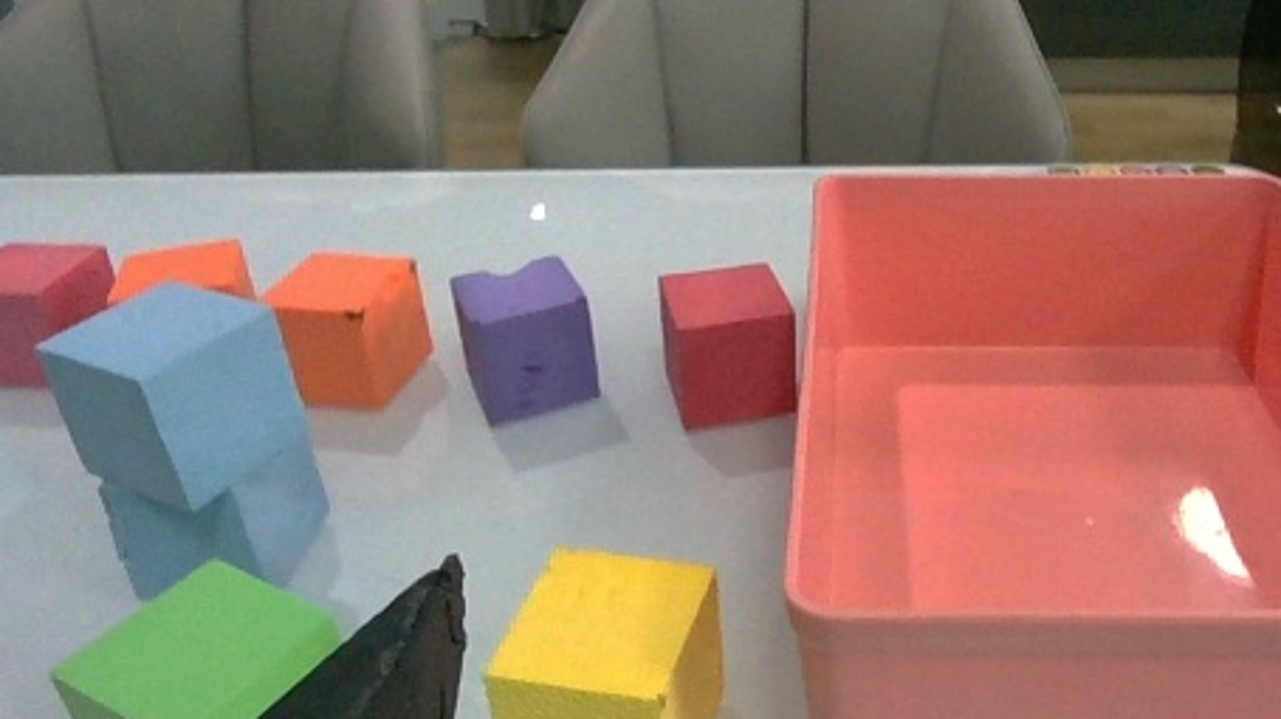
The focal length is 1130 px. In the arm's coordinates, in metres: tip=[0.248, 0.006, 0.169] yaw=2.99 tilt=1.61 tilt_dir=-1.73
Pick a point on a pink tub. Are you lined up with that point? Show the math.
Pink tub: pixel (1130, 689)
Spot straight below the gripper: below the image
Gap right in the image ≈ 0.086 m
Gap up in the image ≈ 0.164 m
Image right, in the arm's axes = (cos(yaw), sin(yaw)) = (cos(2.99), sin(2.99)) = (-0.989, 0.151)
Image up, in the arm's axes = (-sin(yaw), cos(yaw)) = (-0.151, -0.989)
Move = gap right × image right + gap up × image up = 0.086 × (-0.989, 0.151) + 0.164 × (-0.151, -0.989) = (-0.110, -0.149) m
Target = tip + move = (0.248, 0.006) + (-0.110, -0.149) = (0.138, -0.143) m
Distance to move = √((-0.110)² + (-0.149)²) = 0.185 m
Lined up (within 0.02 m)? 0.185 ≥ 0.02, so no
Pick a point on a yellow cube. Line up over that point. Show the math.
Yellow cube: pixel (605, 683)
Spot straight below the gripper: below the image
Gap right in the image ≈ -0.072 m
Gap up in the image ≈ 0.178 m
Image right, in the arm's axes = (cos(yaw), sin(yaw)) = (cos(2.99), sin(2.99)) = (-0.989, 0.151)
Image up, in the arm's axes = (-sin(yaw), cos(yaw)) = (-0.151, -0.989)
Move = gap right × image right + gap up × image up = -0.072 × (-0.989, 0.151) + 0.178 × (-0.151, -0.989) = (0.044, -0.187) m
Target = tip + move = (0.248, 0.006) + (0.044, -0.187) = (0.292, -0.181) m
Distance to move = √(0.044² + (-0.187)²) = 0.192 m
Lined up before moving (within 0.02 m)? 0.192 ≥ 0.02, so no
